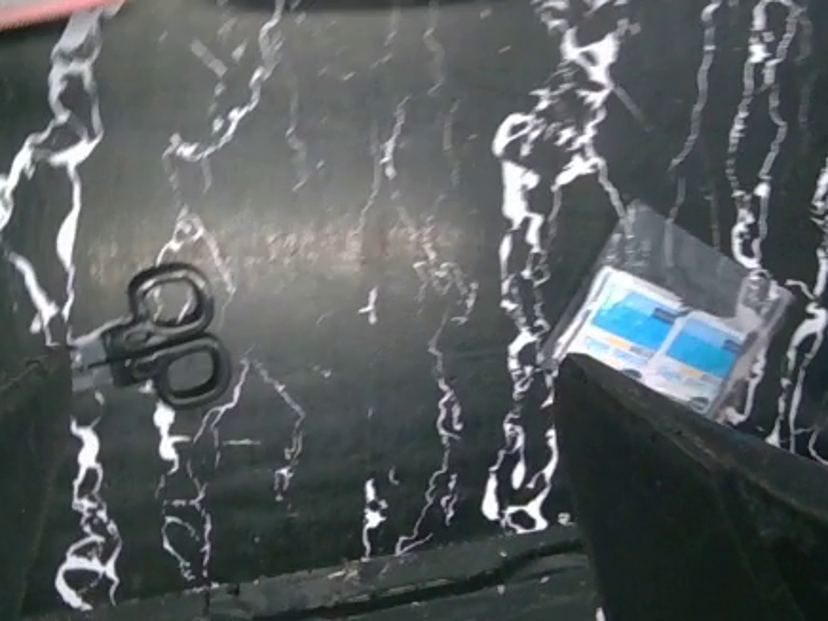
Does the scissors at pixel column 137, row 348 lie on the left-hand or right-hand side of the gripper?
Left.
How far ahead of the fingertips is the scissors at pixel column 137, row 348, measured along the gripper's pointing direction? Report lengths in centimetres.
About 10.9 cm.
